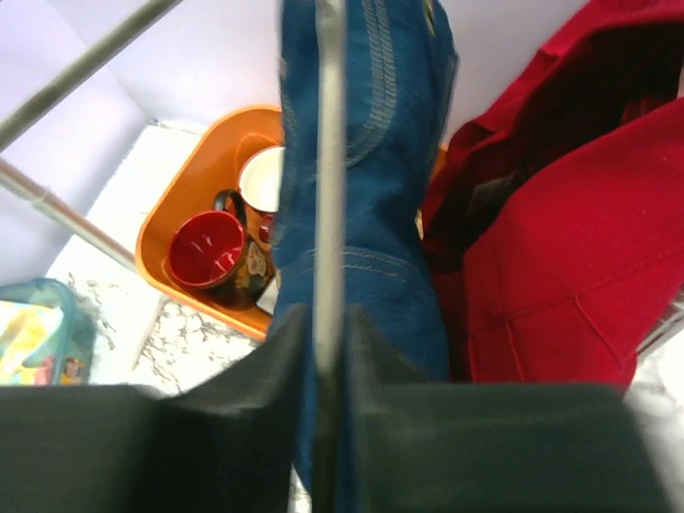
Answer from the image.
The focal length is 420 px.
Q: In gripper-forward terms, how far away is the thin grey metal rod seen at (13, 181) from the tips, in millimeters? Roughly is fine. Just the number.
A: 250
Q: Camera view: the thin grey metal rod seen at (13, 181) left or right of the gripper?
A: left
